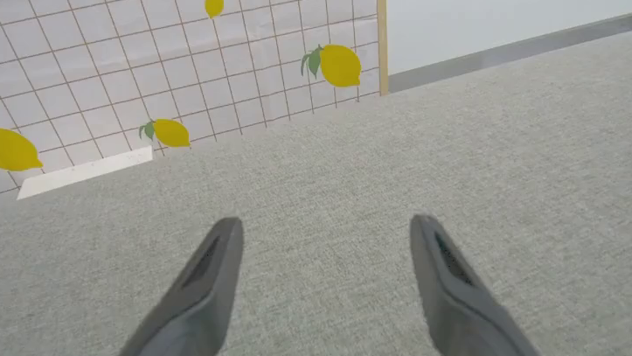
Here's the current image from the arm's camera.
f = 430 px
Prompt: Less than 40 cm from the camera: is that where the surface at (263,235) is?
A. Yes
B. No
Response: A.

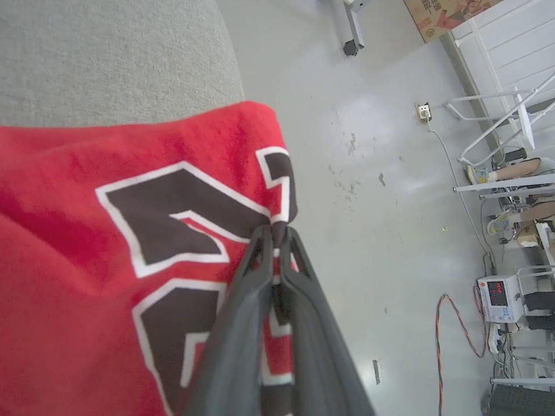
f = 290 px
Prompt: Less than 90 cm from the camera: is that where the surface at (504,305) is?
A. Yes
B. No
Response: B.

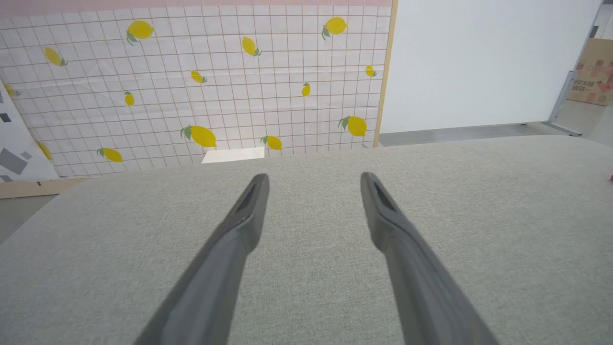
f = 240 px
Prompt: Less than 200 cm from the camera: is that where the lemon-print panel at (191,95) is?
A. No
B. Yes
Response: B.

